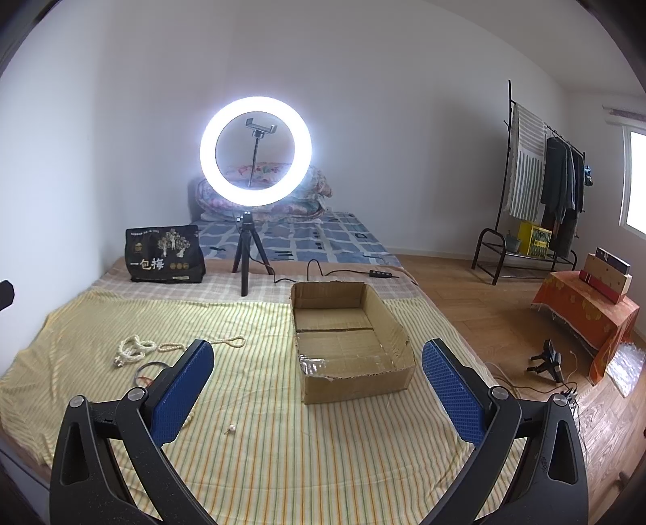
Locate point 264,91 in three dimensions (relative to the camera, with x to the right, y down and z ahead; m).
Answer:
(-0.380, -1.259, 1.413)

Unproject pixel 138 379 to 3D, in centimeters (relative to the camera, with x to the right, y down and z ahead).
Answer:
(-28.5, 17.5, 29.0)

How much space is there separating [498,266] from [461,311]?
683 millimetres

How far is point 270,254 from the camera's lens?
2.894 ft

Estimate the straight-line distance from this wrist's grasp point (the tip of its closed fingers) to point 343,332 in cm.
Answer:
34.8

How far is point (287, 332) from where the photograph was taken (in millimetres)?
455

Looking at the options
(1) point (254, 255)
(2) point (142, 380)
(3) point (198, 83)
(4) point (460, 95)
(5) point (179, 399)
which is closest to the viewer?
(5) point (179, 399)

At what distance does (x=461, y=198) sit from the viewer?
180.1 cm

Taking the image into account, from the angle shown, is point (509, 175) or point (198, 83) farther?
point (509, 175)

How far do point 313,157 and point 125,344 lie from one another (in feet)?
5.33

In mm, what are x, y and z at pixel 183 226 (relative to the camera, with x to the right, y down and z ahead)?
(-348, -108, 569)

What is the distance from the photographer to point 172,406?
0.07m

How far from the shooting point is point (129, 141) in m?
0.59

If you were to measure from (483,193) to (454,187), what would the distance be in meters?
0.34

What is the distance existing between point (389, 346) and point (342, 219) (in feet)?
4.11

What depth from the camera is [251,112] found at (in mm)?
466

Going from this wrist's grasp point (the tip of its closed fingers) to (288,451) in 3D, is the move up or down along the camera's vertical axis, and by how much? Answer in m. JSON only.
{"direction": "down", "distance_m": 0.182}

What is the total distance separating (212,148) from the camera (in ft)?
1.60

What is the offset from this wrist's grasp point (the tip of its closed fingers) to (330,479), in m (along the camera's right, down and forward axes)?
(0.013, 0.201, 0.075)

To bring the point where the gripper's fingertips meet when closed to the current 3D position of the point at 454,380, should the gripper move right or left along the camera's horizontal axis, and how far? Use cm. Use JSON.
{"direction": "right", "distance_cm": 4.9}

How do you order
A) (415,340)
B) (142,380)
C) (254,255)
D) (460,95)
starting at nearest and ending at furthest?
1. (142,380)
2. (415,340)
3. (254,255)
4. (460,95)

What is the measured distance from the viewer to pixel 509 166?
1.37 meters

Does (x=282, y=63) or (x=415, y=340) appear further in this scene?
(x=282, y=63)

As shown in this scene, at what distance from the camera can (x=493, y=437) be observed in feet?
0.14

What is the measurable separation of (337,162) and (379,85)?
0.71 m

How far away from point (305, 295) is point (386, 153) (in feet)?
5.06
